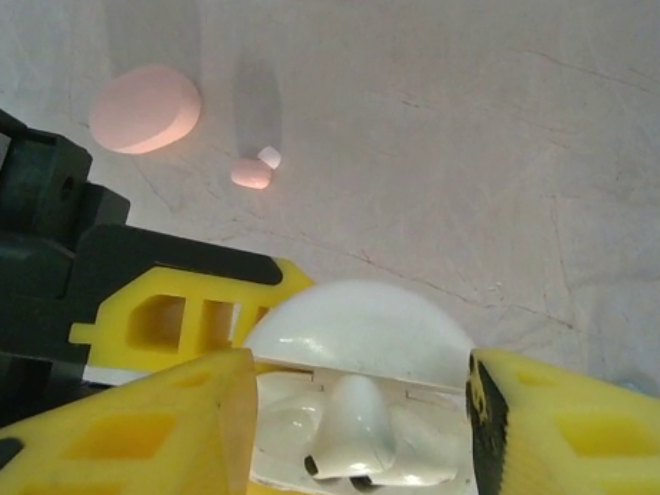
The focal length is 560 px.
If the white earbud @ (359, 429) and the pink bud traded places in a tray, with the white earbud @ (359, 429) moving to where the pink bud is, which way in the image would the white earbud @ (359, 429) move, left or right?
left
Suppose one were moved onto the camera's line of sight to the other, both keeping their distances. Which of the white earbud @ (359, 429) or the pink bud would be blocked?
the pink bud
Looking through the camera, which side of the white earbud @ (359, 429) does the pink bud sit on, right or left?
left
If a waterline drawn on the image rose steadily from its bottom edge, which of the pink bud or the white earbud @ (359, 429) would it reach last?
the pink bud
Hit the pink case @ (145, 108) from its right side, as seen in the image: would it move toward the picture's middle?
no
